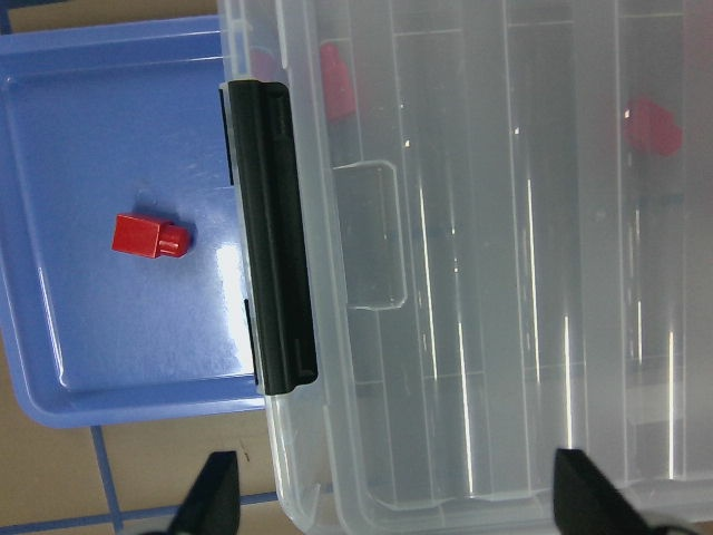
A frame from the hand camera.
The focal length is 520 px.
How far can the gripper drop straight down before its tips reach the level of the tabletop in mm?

316 mm

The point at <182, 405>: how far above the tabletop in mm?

17 mm

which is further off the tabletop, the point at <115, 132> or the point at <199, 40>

the point at <199, 40>

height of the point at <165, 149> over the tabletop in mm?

0 mm

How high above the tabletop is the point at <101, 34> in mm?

27 mm

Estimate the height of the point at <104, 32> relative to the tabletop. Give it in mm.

27 mm

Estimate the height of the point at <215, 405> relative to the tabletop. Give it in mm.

19 mm

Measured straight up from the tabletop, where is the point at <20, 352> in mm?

24 mm

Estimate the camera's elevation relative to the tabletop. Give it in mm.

465 mm

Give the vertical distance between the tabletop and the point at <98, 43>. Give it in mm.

26 mm

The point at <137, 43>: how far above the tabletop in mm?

24 mm

